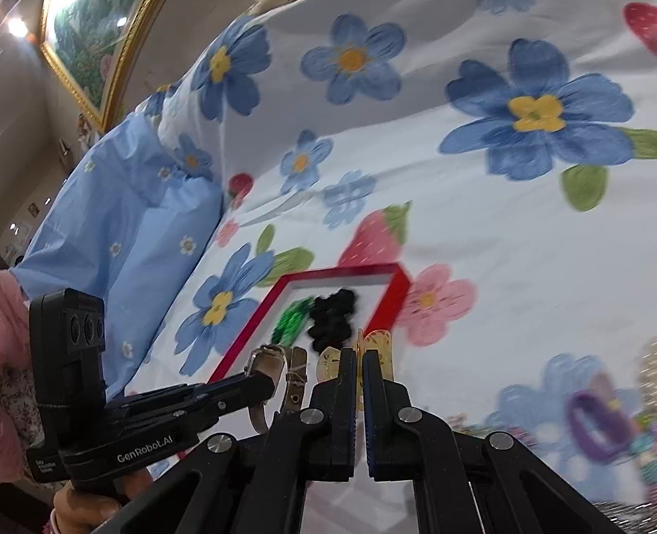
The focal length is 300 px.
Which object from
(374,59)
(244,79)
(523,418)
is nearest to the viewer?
(523,418)

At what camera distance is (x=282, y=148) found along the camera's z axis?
23.60 inches

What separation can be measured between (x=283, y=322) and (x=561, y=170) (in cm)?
36.0

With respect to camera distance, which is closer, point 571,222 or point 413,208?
point 571,222

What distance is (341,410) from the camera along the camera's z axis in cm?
8.3

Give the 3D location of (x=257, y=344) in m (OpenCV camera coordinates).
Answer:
(-0.095, 0.101, 0.377)

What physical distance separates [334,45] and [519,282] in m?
0.453

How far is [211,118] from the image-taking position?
608 mm

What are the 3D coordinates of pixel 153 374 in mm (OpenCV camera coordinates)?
(-382, 223, 528)

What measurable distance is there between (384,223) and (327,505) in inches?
11.96

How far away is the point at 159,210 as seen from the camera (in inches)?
30.70

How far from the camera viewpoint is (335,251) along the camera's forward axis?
0.420 meters

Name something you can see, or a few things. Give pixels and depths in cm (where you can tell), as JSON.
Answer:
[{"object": "blue pillow", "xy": [122, 218], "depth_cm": 77.9}, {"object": "purple ring", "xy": [596, 424]}, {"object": "watch", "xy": [272, 369], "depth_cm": 18.5}, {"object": "tray", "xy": [398, 295], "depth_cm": 26.1}]

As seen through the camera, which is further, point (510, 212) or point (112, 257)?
point (112, 257)

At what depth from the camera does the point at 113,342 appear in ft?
2.041

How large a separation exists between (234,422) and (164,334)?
1.401 ft

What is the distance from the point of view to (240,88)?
1.685 ft

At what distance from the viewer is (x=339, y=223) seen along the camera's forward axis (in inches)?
18.13
